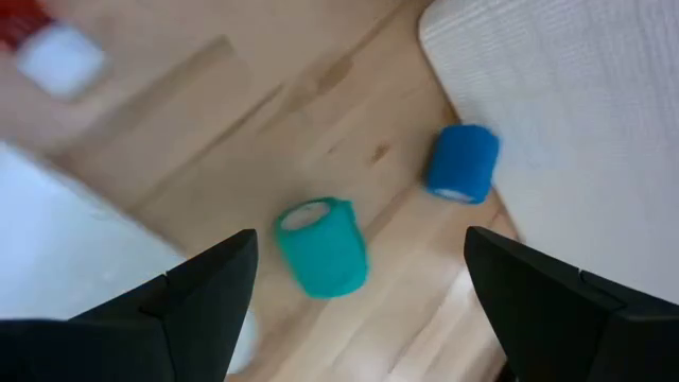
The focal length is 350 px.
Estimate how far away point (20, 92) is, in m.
0.161
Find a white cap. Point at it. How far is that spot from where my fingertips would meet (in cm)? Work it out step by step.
Where the fingertips would meet: at (371, 250), depth ≈ 10.9 cm
White cap: at (59, 58), depth ≈ 14.8 cm
Ahead = object depth − fingertip depth = 14.8 − 10.9 = 3.9 cm
Right of the fingertips ≈ -13.1 cm
Down from the fingertips ≈ -7.6 cm
Straight-line distance = √(ahead² + right² + down²) = √(3.9² + (-13.1)² + (-7.6)²) = 15.6 cm
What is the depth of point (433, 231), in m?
0.300
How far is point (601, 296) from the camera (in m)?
0.065
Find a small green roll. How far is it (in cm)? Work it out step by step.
Pixel: (321, 242)
Edges: (306, 201), (340, 295)
Apparent span = √((340 − 306)² + (295 − 201)²) = 100 px
True span ≈ 6.3 cm
Depth = focal length × true span / apparent span = 350 × 6.3 / 100 = 22.1 cm
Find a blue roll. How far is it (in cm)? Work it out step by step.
Pixel: (468, 144)
Edges: (433, 155), (493, 170)
Apparent span = √((493 − 433)² + (170 − 155)²) = 62 px
True span ≈ 4.6 cm
Depth = focal length × true span / apparent span = 350 × 4.6 / 62 = 26.0 cm
